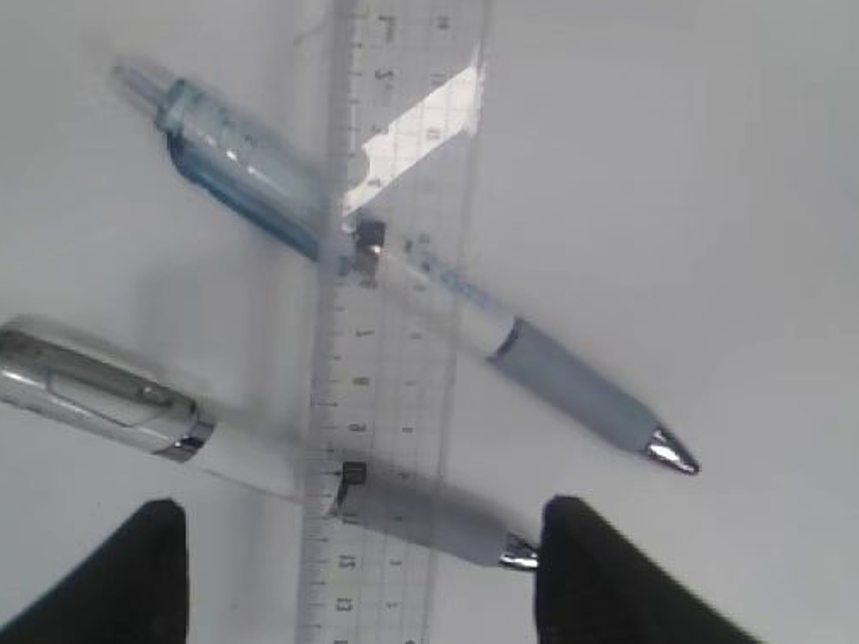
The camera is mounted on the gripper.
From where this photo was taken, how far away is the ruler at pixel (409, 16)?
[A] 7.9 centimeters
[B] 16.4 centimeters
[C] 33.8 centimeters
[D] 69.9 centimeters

B

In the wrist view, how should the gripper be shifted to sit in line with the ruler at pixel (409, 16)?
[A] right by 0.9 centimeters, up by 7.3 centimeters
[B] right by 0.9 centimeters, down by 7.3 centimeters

A

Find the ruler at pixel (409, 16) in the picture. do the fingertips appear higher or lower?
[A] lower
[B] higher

A

